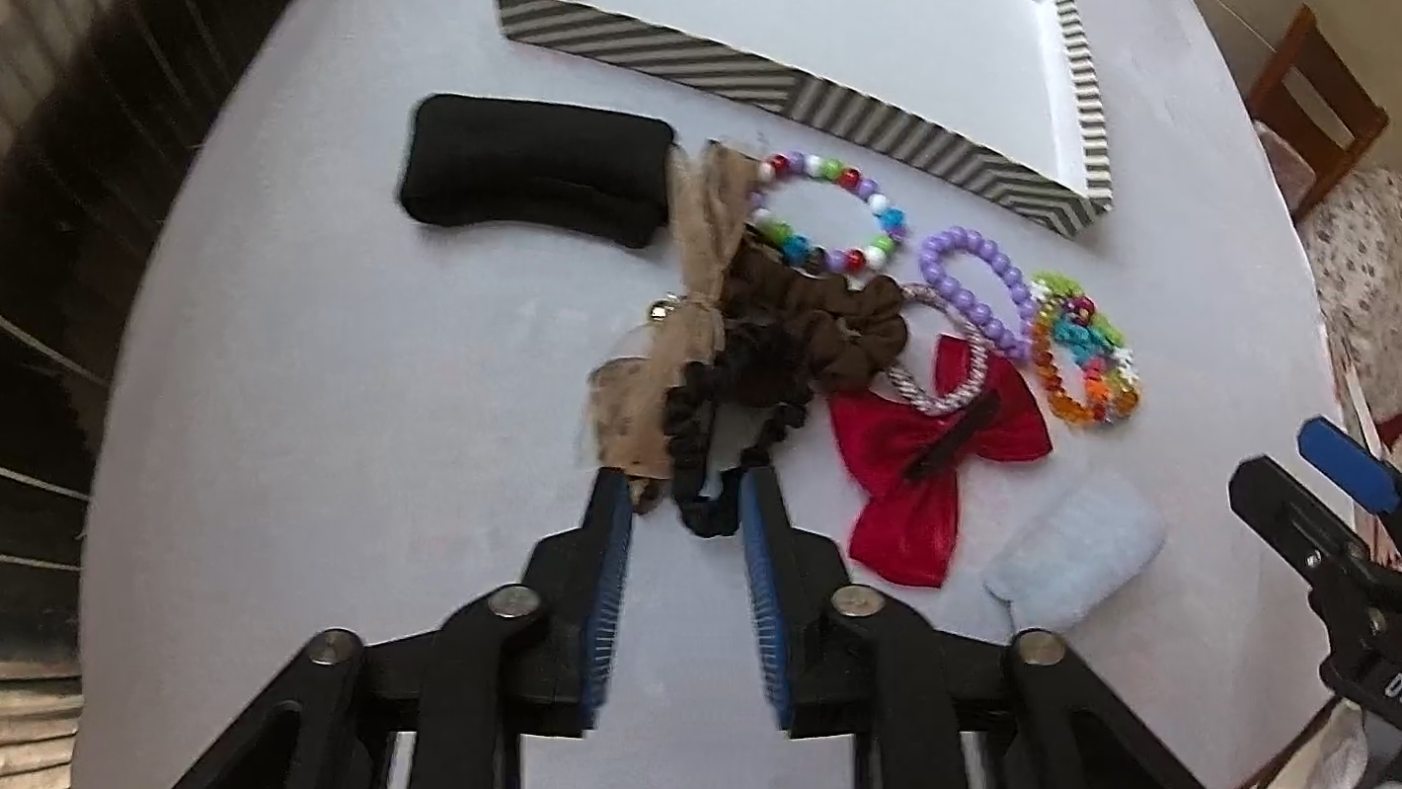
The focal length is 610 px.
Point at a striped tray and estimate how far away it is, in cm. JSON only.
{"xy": [537, 17], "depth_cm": 25.5}
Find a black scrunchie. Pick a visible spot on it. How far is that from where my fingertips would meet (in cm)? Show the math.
Where the fingertips would meet: at (686, 487), depth ≈ 13.1 cm
Black scrunchie: at (762, 351), depth ≈ 19.9 cm
Ahead = object depth − fingertip depth = 19.9 − 13.1 = 6.8 cm
Right of the fingertips ≈ 2.5 cm
Down from the fingertips ≈ -2.8 cm
Straight-line distance = √(ahead² + right² + down²) = √(6.8² + 2.5² + (-2.8)²) = 7.8 cm
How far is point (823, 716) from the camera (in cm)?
6.6
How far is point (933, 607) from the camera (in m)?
0.205
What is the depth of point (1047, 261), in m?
0.282
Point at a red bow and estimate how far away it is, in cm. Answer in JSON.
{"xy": [894, 449], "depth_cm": 21.3}
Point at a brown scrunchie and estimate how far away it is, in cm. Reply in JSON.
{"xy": [855, 333], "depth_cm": 21.8}
